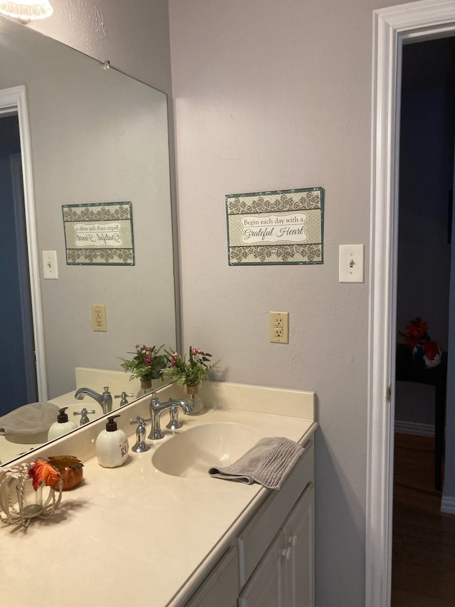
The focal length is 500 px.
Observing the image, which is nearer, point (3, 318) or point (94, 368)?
point (3, 318)

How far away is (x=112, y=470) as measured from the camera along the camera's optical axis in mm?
1418

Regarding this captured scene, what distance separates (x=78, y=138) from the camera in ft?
4.95

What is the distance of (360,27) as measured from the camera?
160 cm

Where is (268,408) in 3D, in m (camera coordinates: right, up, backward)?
(0.15, -0.39, -1.86)

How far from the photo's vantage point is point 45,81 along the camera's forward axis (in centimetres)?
136

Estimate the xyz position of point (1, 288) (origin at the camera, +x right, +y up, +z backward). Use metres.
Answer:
(-0.56, 0.04, -1.24)

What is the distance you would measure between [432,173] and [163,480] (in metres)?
3.32

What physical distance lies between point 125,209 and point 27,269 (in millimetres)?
539

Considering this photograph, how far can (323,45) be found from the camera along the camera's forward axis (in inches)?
65.1

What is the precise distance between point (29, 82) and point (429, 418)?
3.69m

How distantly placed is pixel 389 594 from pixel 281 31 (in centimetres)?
200

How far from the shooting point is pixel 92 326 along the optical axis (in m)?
1.60

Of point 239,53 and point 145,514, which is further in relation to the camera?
point 239,53

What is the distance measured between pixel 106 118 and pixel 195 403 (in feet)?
3.44

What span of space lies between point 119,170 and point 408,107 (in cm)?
290

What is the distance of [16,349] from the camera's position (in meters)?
1.29

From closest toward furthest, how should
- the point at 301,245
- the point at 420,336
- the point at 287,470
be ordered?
1. the point at 287,470
2. the point at 301,245
3. the point at 420,336

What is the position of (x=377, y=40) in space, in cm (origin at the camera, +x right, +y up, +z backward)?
(47, 82, -157)

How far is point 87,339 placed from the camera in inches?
61.7

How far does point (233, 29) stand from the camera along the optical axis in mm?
1779

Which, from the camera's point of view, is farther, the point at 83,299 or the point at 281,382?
the point at 281,382

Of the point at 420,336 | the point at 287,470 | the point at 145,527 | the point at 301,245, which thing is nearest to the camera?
the point at 145,527
